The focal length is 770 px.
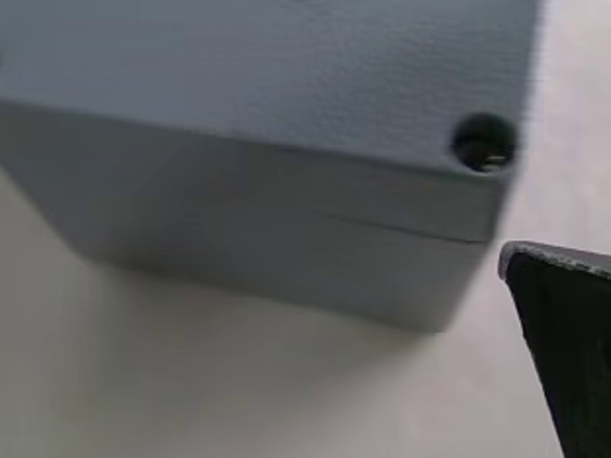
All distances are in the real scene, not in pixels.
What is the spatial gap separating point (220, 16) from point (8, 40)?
0.098 feet

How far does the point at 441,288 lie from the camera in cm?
12.2

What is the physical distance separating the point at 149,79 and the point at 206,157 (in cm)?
1.3

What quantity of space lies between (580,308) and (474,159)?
0.02 metres

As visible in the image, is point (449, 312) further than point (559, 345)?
Yes

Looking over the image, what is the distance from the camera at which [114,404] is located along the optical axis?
0.457 ft

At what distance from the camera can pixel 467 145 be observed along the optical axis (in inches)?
3.65

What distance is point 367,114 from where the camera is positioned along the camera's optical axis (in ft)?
0.31

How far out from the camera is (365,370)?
14.3cm

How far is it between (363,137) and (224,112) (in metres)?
0.02

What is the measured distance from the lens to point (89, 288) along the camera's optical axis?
148 millimetres

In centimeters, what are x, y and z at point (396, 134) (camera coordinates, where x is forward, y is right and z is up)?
(9.3, 1.0, 1.1)

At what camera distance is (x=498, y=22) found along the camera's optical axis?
0.322 ft

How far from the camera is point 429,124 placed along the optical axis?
9.3 centimetres

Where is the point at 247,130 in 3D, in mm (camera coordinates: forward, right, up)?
(95, -7, 12)

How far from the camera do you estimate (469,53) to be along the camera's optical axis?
97 millimetres

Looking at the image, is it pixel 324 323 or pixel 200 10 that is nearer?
pixel 200 10

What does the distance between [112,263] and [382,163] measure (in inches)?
2.92

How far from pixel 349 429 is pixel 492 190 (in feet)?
0.21

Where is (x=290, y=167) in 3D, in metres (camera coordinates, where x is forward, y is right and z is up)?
(0.100, -0.002, 0.008)

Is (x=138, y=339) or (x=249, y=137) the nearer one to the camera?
(x=249, y=137)
